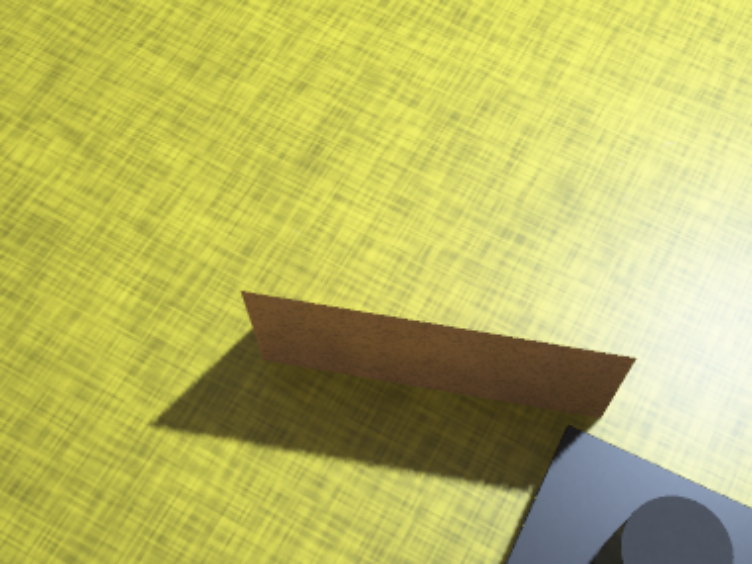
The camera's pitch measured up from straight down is 27 deg.
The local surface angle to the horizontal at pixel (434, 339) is 90 deg.
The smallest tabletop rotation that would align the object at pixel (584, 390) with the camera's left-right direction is 11 deg.
